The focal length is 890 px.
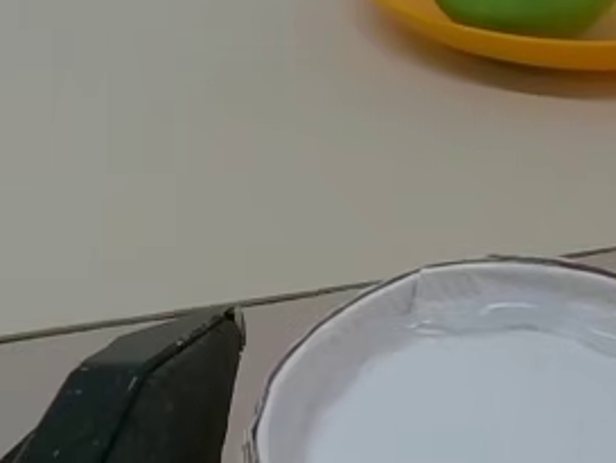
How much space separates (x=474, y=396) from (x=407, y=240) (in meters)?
0.16

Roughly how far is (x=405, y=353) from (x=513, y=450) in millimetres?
16

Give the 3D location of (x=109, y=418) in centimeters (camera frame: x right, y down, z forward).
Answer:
(-1.6, 1.5, 7.5)

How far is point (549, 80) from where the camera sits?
0.32m

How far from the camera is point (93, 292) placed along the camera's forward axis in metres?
0.24

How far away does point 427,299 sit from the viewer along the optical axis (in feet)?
0.33

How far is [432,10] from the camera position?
34.0 centimetres

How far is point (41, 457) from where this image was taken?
0.07 metres

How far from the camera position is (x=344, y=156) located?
0.29 metres

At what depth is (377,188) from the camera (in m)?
0.27

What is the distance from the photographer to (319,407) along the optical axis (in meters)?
0.09

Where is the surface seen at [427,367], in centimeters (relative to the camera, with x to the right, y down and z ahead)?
(1.3, 1.4, 9.2)

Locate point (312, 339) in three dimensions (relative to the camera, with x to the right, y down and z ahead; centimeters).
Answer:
(0.1, 1.1, 9.3)

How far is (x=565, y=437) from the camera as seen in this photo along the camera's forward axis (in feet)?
0.27
